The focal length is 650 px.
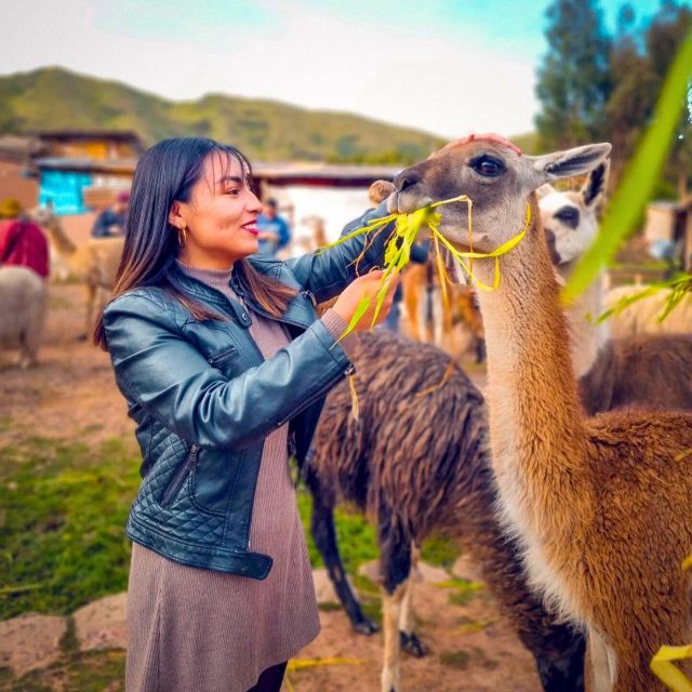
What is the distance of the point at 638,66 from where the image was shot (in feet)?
93.8

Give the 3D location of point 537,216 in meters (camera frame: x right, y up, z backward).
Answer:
(0.63, 0.43, -2.14)

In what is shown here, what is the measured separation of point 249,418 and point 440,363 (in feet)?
6.80

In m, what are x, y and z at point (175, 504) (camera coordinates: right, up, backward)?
(-0.40, -0.38, -1.54)

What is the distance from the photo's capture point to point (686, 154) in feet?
82.1

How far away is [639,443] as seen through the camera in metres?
1.98

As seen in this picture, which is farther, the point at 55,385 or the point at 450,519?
the point at 55,385

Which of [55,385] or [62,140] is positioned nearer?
[55,385]

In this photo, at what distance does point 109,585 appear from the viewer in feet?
11.9

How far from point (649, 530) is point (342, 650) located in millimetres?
1988

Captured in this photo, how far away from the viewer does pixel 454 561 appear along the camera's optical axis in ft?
13.6

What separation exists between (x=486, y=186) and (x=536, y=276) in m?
0.32

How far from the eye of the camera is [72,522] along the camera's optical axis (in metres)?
4.15

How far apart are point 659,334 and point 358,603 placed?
7.93ft

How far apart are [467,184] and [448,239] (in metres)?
0.19

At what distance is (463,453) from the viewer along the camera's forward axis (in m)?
2.89

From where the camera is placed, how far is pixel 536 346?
6.40 ft

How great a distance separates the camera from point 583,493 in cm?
187

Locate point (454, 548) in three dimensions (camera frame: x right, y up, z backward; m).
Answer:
(0.63, -1.17, -3.74)

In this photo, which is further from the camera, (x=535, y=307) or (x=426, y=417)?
(x=426, y=417)

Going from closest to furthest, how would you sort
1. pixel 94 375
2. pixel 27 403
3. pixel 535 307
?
pixel 535 307 < pixel 27 403 < pixel 94 375

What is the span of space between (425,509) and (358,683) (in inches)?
35.5

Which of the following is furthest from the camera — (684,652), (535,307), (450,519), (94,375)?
(94,375)
